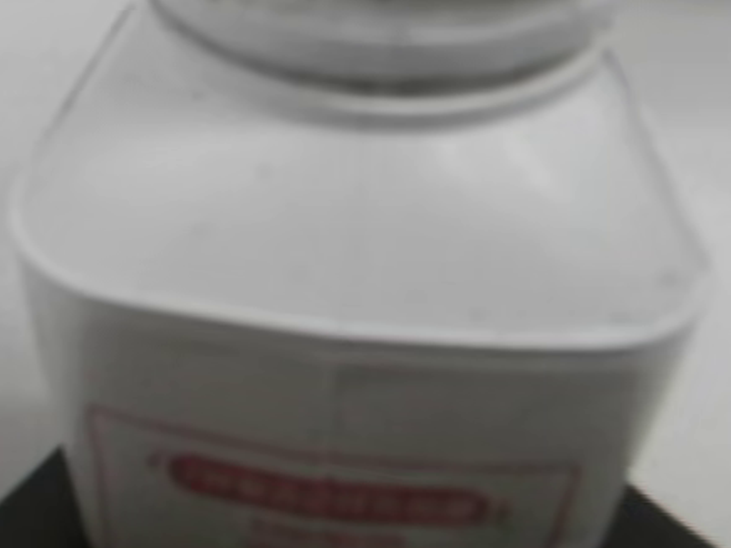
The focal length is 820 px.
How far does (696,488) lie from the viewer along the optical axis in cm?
17.2

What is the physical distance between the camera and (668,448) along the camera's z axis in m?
0.177

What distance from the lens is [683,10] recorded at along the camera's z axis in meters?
0.313

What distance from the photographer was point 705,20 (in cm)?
30.9

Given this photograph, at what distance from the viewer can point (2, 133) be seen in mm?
229
